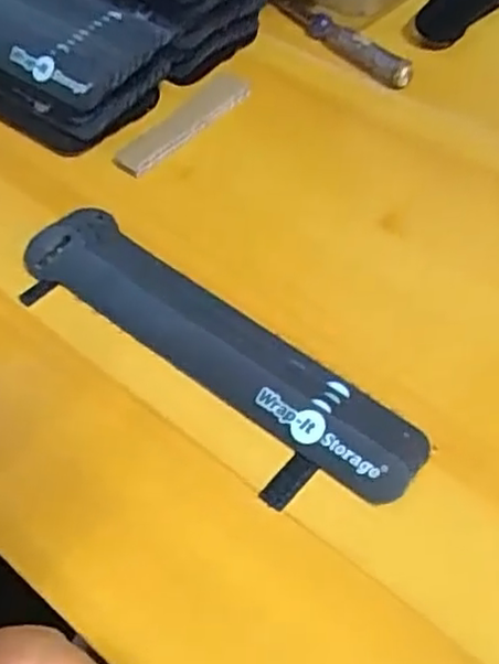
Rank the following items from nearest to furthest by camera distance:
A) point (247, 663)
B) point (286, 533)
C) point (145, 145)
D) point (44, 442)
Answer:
point (247, 663), point (286, 533), point (44, 442), point (145, 145)

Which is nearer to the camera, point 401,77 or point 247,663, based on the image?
point 247,663

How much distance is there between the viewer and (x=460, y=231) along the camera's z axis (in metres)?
0.333

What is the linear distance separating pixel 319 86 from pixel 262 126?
47 mm

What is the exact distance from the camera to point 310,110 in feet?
1.304

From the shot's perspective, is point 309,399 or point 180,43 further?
point 180,43

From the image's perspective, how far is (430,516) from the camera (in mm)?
254

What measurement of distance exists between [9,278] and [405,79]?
23.7cm

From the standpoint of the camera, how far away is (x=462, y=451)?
26.8 cm

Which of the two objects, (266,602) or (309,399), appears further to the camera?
(309,399)

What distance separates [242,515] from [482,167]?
21.3 centimetres

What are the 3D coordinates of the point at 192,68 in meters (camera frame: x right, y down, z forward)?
(-0.032, -0.151, 0.424)

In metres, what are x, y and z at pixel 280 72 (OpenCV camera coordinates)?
(0.019, -0.149, 0.420)

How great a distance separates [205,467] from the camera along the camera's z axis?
27.0 centimetres

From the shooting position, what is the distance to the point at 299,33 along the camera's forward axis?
0.445m

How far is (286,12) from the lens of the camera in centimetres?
45.4

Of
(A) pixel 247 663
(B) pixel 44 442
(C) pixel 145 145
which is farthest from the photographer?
(C) pixel 145 145

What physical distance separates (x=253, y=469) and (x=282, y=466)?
1.1cm

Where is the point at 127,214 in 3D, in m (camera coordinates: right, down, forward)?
(-0.058, -0.056, 0.357)

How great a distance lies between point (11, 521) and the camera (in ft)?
0.870

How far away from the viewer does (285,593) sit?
242mm

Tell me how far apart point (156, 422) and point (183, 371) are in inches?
1.00

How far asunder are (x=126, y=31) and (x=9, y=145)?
0.088 metres
